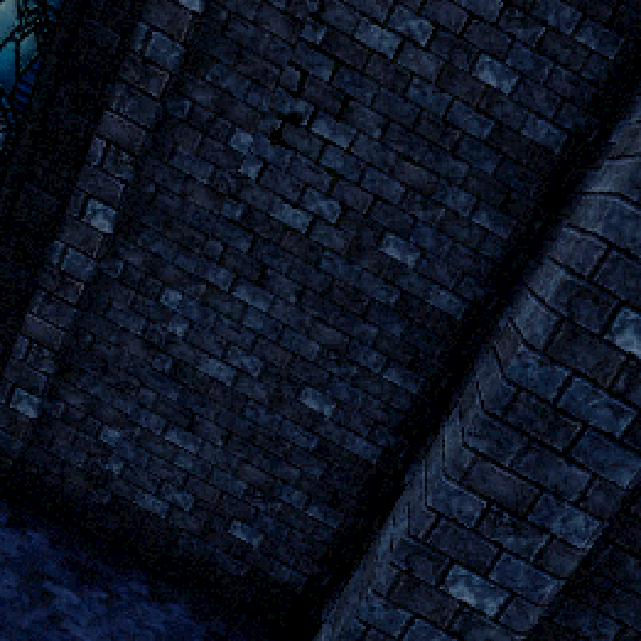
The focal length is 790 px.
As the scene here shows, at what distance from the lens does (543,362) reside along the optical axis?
360 cm

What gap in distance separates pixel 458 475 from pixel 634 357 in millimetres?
982

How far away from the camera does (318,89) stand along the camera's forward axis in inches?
267

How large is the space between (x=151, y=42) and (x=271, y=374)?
2.90 m

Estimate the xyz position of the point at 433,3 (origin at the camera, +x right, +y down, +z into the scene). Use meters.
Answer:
(0.90, -2.41, 6.55)

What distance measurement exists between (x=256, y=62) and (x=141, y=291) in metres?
2.18

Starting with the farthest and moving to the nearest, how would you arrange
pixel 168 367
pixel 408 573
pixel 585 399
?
pixel 168 367, pixel 408 573, pixel 585 399

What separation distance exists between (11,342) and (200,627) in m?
3.29

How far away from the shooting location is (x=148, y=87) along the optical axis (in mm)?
6894

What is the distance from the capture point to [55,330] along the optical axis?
738 centimetres

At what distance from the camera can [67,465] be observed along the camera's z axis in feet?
25.2

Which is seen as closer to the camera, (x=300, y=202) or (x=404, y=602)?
(x=404, y=602)

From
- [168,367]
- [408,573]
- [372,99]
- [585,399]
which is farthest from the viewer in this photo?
[168,367]

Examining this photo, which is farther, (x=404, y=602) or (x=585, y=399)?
(x=404, y=602)

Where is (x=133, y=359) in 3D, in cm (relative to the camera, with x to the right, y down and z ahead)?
(-172, 41, 739)

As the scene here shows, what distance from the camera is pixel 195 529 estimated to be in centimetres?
761

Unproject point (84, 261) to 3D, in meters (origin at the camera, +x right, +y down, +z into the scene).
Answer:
(-2.08, -0.47, 7.22)

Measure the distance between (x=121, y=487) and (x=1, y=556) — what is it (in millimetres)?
1258

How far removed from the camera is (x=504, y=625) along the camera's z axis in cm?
385

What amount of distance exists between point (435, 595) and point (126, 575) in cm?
445

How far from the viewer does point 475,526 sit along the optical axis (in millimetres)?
3781

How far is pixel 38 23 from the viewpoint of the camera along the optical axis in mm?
7450

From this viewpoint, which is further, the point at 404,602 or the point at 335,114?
the point at 335,114
